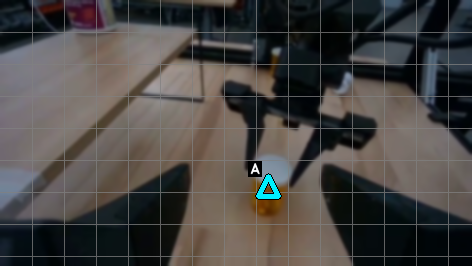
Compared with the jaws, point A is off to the right.
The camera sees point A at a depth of 26 centimetres.
